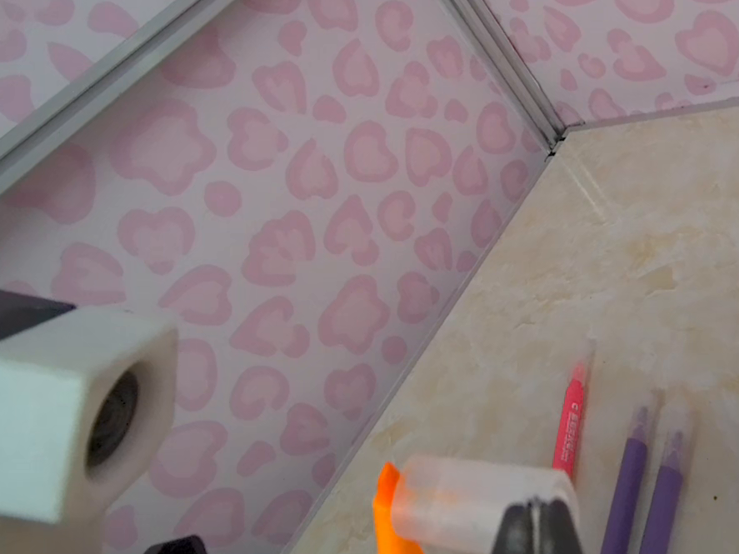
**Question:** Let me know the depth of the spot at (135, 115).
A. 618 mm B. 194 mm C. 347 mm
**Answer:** A. 618 mm

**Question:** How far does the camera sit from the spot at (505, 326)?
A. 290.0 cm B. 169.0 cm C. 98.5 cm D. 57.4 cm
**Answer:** D. 57.4 cm

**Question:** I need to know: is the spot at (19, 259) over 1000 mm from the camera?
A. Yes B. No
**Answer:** B. No

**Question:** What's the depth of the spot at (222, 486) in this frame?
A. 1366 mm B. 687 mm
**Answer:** B. 687 mm

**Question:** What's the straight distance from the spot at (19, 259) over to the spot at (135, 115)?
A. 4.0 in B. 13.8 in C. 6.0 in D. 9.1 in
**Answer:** C. 6.0 in

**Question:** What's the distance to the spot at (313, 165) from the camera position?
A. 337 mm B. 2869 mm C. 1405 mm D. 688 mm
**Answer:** D. 688 mm

